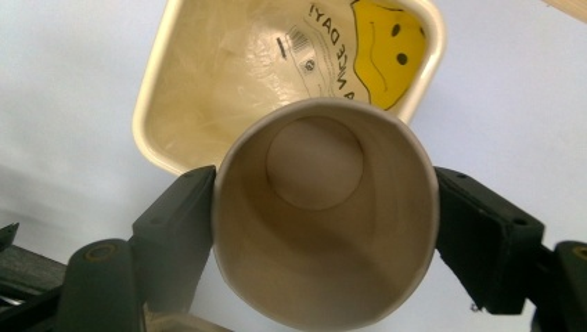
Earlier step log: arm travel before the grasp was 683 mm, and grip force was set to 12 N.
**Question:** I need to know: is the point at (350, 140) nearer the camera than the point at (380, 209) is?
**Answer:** No

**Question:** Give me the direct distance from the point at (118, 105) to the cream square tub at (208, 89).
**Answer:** That's roughly 4.4 in.

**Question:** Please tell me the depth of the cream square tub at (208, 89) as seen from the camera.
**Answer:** Maybe 11.7 in.

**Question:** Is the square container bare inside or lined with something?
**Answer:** Lined with a clear plastic bag

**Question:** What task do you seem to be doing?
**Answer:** I seem to be moving a round cup-like container to or from a bag-lined bin.

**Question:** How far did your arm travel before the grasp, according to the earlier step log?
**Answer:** My arm travelled 683 mm before the grasp.

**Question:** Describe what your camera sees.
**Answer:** Two dark gripper fingers hold a round beige cup-like container in front of a cream square tub lined with a clear bag that has a yellow smiley face on it, on a pale surface.

